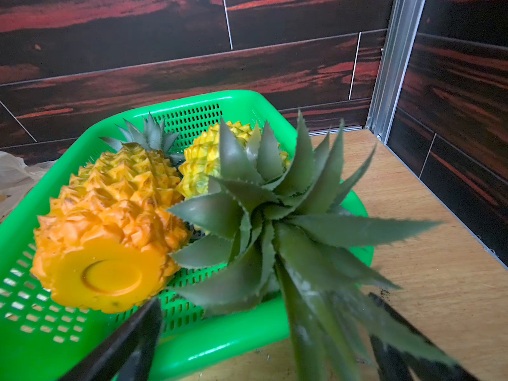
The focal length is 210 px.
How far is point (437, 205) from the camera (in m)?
0.260
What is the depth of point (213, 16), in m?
0.340
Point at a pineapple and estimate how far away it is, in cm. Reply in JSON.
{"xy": [107, 236], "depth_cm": 14.3}
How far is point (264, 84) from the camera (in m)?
0.404
